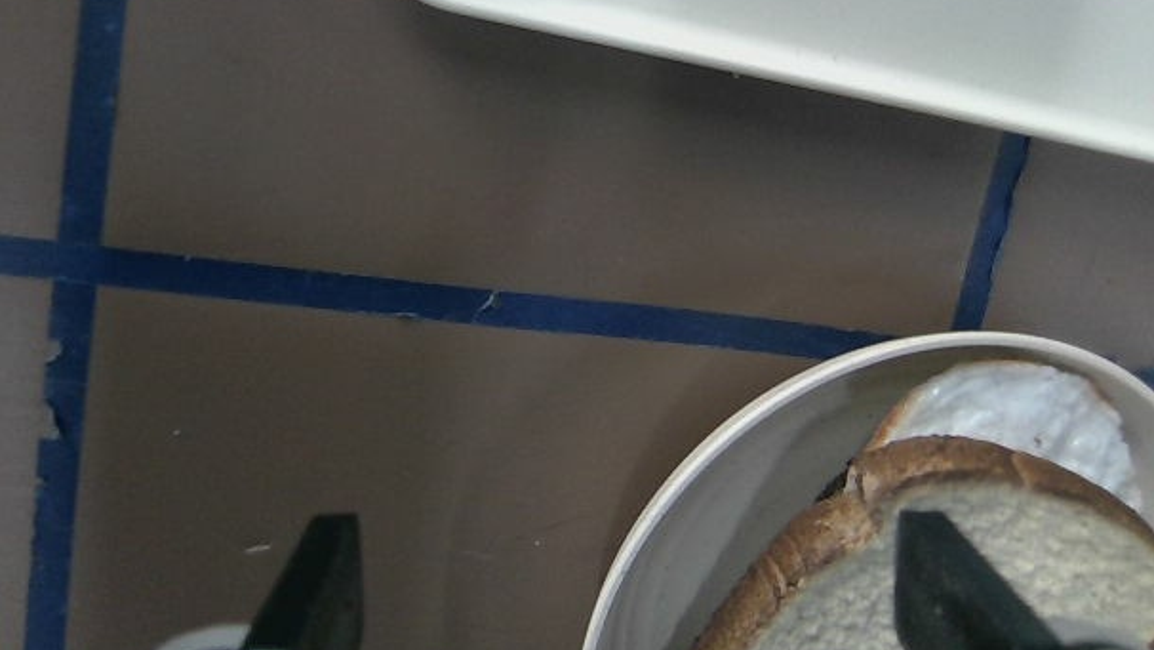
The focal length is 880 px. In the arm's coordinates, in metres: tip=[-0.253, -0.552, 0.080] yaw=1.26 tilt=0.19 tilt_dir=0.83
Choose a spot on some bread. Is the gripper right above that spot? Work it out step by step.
Bread: pixel (810, 607)
Spot straight below the gripper: (547, 376)
Offset right in the image ≈ 0.060 m
Offset up in the image ≈ -0.053 m
Image right, in the arm's axes = (cos(yaw), sin(yaw)) = (cos(1.26), sin(1.26)) = (0.306, 0.952)
Image up, in the arm's axes = (-sin(yaw), cos(yaw)) = (-0.952, 0.306)
Move = offset right × image right + offset up × image up = 0.060 × (0.306, 0.952) + (-0.053) × (-0.952, 0.306) = (0.069, 0.041) m
New position = tip + move = (-0.253, -0.552) + (0.069, 0.041) = (-0.184, -0.511) m
Length of the move = √(0.069² + 0.041²) = 0.080 m
Lined up (within 0.02 m)? 0.080 ≥ 0.02, so no
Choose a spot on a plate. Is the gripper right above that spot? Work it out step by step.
Plate: pixel (764, 464)
Spot straight below the gripper: (547, 376)
Offset right in the image ≈ 0.060 m
Offset up in the image ≈ -0.030 m
Image right, in the arm's axes = (cos(yaw), sin(yaw)) = (cos(1.26), sin(1.26)) = (0.306, 0.952)
Image up, in the arm's axes = (-sin(yaw), cos(yaw)) = (-0.952, 0.306)
Move = offset right × image right + offset up × image up = 0.060 × (0.306, 0.952) + (-0.030) × (-0.952, 0.306) = (0.047, 0.048) m
New position = tip + move = (-0.253, -0.552) + (0.047, 0.048) = (-0.206, -0.504) m
Length of the move = √(0.047² + 0.048²) = 0.067 m
Lined up (within 0.02 m)? 0.067 ≥ 0.02, so no
